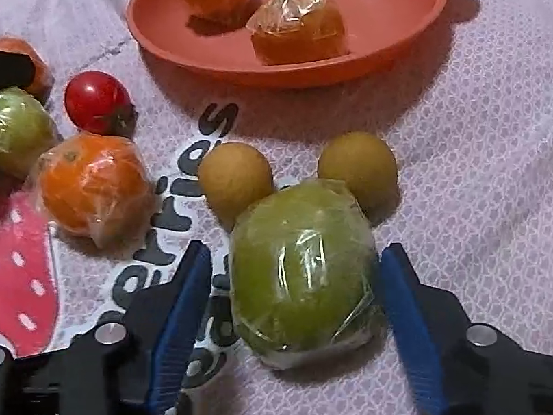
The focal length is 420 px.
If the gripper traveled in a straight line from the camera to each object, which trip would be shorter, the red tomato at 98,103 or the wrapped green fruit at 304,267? The wrapped green fruit.
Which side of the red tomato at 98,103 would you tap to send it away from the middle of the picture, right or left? Right.
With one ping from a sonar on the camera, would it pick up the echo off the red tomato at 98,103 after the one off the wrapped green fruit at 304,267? Yes.
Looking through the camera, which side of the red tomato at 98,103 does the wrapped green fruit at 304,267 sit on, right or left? Right.
